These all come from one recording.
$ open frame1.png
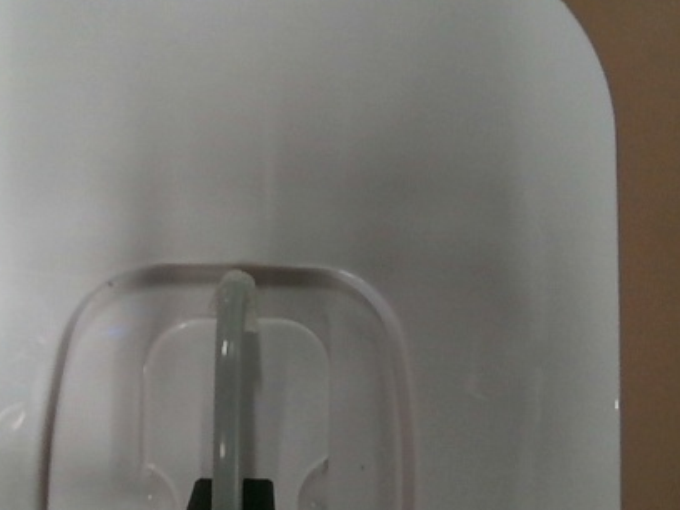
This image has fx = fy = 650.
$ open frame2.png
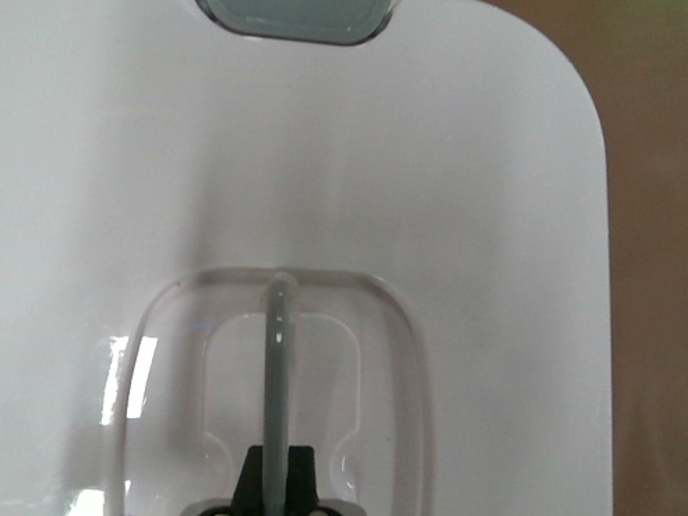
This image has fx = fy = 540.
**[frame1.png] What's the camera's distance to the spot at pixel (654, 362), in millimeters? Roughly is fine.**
336

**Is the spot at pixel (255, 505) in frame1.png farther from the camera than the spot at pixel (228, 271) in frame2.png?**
no

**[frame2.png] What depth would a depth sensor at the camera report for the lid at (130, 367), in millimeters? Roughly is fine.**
182

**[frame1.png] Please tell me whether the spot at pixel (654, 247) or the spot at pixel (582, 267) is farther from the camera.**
spot at pixel (654, 247)

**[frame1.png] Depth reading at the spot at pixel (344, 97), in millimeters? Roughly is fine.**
206

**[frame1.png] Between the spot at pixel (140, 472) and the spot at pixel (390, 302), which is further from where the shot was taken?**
spot at pixel (390, 302)

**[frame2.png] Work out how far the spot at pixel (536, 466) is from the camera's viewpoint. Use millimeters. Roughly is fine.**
200

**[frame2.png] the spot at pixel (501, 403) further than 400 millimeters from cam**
no

